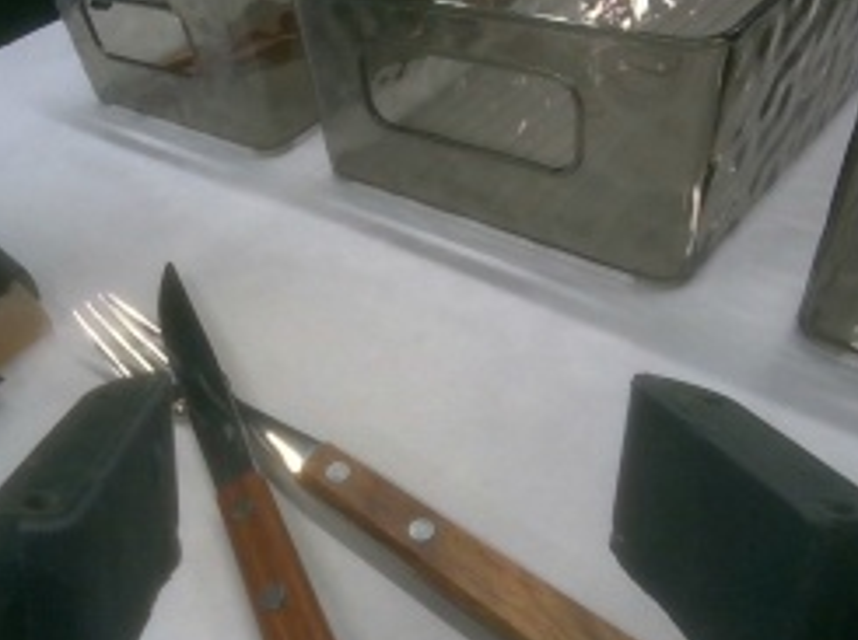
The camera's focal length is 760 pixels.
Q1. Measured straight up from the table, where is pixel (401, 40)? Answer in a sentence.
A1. Relative to the table, the height of pixel (401, 40) is 6.4 centimeters.

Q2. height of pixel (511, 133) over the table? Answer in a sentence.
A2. Measured up from the table, pixel (511, 133) is at 4.1 centimeters.

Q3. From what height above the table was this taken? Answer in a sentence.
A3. The lens's height over the table is 16.2 centimeters.

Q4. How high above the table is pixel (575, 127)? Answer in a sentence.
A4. Relative to the table, the height of pixel (575, 127) is 4.8 centimeters.

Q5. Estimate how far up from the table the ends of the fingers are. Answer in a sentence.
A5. The tool tip's height over the table is 7.8 centimeters.

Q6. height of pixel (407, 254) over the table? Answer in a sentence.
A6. Pixel (407, 254) is 0.0 centimeters above the table.

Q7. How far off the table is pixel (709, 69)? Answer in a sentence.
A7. Pixel (709, 69) is 6.8 centimeters above the table.

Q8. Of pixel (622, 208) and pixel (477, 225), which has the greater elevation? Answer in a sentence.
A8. Of pixel (622, 208) and pixel (477, 225), pixel (622, 208) is higher.

